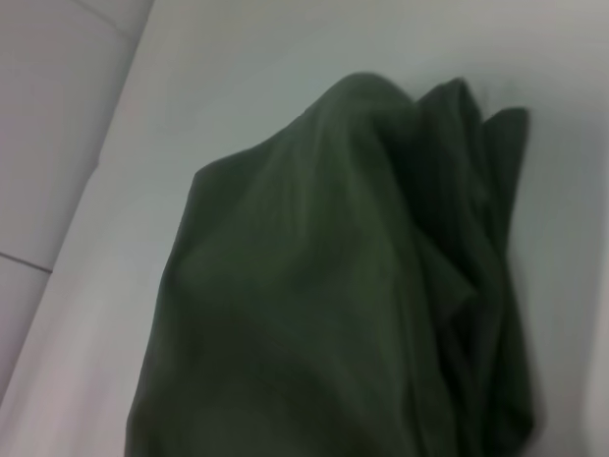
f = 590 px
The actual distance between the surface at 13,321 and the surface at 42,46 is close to 15.1 inches.
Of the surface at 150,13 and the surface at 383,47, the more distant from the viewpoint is the surface at 150,13.
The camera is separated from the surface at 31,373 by 27.3 inches.
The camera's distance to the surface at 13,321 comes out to 31.2 inches.
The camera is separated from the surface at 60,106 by 33.8 inches.
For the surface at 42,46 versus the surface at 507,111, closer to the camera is the surface at 507,111.
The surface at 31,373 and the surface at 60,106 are 14.9 inches apart.
